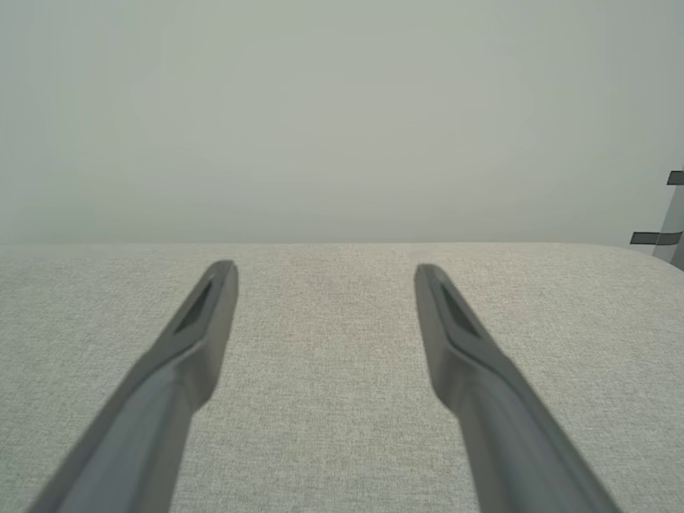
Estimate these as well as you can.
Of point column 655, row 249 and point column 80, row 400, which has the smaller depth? point column 80, row 400
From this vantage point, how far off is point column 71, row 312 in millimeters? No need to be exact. 377 mm
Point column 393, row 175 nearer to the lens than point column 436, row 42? no
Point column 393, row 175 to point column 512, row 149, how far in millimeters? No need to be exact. 164 mm
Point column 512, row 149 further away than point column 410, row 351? yes
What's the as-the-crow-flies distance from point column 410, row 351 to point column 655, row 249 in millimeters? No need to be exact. 531 mm
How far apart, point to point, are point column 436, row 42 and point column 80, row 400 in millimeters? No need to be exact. 535 mm
